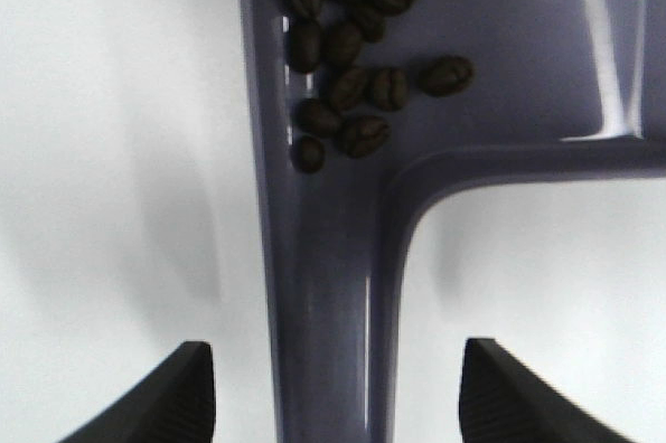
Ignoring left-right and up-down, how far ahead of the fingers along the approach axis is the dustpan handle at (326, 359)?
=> 5.4 cm.
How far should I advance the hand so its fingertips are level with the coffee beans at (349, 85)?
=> 4.6 cm.
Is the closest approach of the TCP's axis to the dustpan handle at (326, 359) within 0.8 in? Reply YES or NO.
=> NO.
